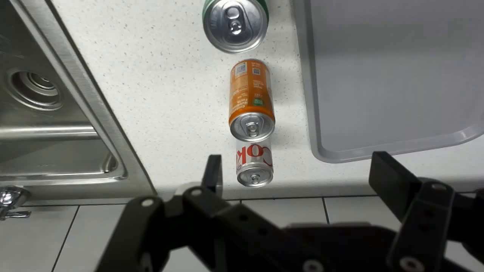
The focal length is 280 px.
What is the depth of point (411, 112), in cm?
45.9
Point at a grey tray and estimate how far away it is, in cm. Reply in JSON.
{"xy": [392, 51], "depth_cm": 37.0}
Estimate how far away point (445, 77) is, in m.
0.405
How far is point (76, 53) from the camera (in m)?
0.363
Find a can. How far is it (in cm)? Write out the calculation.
Pixel: (234, 19)
Edges: (203, 26), (267, 26)
Span in the image = 267 − 203 = 64 px
Actual span ≈ 5.4 cm
Distance from the camera = focal length × actual span / span in the image = 280 × 5.4 / 64 = 23.6 cm
